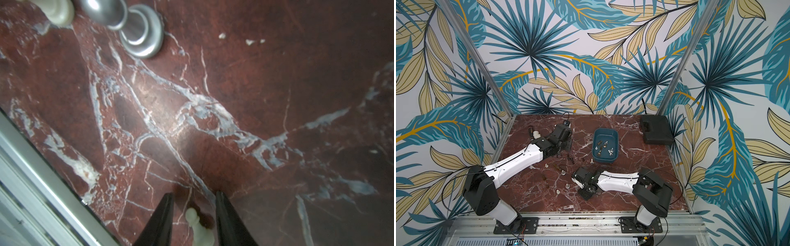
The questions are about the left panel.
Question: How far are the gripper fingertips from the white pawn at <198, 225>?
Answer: Right now, the white pawn at <198, 225> is 2.4 centimetres from the gripper tips.

